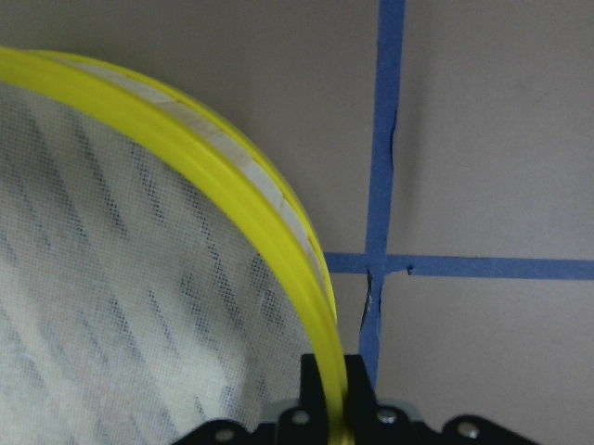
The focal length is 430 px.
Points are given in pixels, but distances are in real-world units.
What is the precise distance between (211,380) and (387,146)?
125mm

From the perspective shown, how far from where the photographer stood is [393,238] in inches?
7.52

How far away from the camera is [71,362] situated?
7.30 inches

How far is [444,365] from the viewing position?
209 mm

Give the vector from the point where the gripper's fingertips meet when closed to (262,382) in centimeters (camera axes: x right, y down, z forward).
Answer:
(-2.8, 0.8, 1.8)

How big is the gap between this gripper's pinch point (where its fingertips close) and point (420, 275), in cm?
6.6

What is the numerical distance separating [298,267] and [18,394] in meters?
0.15

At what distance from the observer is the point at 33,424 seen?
191 mm

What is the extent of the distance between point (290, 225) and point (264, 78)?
0.07 m

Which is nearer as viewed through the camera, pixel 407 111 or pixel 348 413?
pixel 348 413

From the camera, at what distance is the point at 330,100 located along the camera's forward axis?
17.5 centimetres

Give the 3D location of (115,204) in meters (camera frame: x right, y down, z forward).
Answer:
(-0.071, -0.006, 0.163)

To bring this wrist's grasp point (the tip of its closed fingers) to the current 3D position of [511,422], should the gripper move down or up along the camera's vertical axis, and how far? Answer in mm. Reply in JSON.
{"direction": "down", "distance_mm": 44}

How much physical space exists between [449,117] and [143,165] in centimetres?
12.2

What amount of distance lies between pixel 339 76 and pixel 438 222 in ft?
0.25

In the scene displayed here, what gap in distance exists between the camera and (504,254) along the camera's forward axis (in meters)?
0.19

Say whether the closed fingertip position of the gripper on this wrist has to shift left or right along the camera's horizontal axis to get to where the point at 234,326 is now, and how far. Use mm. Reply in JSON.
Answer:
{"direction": "left", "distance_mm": 39}

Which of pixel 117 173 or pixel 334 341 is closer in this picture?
pixel 334 341

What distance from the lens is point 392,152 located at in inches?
7.08

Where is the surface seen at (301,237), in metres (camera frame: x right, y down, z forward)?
(0.000, 0.006, 0.131)

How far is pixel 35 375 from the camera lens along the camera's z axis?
7.36 inches

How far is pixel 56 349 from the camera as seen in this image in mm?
184

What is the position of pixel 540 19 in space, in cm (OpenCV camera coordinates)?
(9.3, -7.9, 16.7)

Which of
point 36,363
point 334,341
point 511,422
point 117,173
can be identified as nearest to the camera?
point 334,341

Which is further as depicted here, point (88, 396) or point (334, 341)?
point (88, 396)

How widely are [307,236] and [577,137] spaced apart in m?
0.13

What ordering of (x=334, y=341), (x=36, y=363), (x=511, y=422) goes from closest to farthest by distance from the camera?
1. (x=334, y=341)
2. (x=36, y=363)
3. (x=511, y=422)
